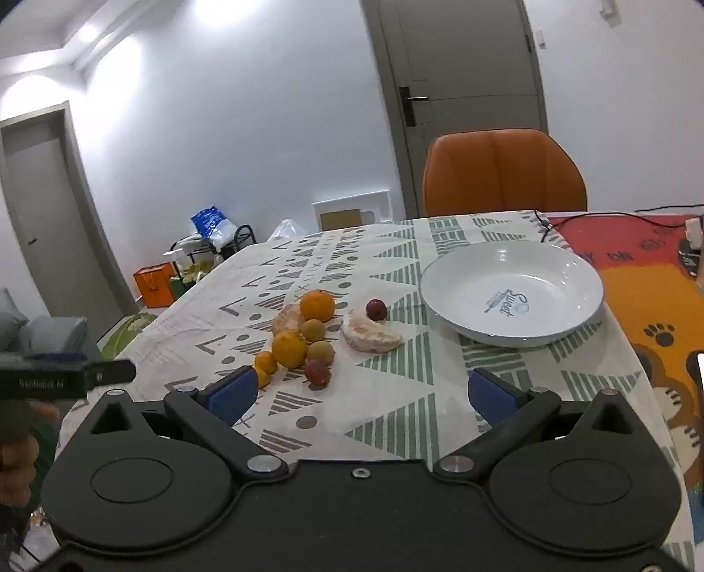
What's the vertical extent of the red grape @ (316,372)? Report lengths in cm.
1.9 centimeters.

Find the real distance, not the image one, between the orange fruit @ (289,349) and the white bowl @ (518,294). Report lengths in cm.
26.1 centimeters.

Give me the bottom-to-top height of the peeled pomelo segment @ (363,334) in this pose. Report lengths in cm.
1.7 centimeters.

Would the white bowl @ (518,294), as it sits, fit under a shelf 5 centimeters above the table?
Yep.

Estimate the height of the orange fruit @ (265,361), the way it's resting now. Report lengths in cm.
1.8 centimeters.

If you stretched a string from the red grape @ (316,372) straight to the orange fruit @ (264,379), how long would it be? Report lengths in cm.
5.7 centimeters.

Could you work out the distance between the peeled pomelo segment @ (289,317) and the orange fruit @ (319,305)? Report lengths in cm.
4.2 centimeters.

